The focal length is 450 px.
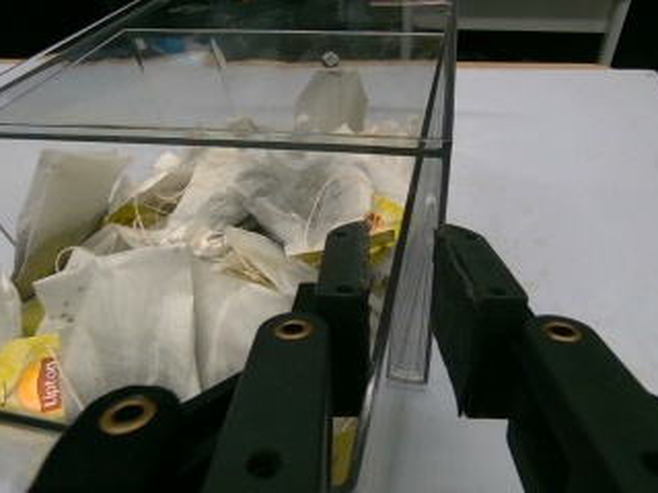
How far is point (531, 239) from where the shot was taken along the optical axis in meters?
0.235

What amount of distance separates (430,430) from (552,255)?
11.6 centimetres

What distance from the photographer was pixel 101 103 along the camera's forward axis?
198mm

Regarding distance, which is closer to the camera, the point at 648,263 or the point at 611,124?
the point at 648,263

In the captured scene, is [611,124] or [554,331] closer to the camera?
[554,331]

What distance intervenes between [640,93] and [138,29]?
1.190ft

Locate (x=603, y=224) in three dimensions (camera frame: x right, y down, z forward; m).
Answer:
(0.153, -0.012, 0.237)

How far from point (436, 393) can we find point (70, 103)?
18.4 centimetres

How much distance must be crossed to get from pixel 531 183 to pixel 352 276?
0.748 ft

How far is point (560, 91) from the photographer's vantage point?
35.3 centimetres

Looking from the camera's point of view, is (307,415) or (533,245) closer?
(307,415)

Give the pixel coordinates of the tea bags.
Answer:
(253, 255)

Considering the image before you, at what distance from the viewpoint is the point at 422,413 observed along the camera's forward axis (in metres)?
0.173

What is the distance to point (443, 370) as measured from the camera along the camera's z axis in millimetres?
185

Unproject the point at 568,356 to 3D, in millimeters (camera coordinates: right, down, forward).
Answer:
(35, 16, 63)

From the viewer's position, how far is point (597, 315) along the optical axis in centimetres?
19.5

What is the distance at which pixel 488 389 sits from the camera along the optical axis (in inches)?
3.01

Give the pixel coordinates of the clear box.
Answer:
(188,132)

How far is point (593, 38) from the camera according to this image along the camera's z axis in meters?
1.691
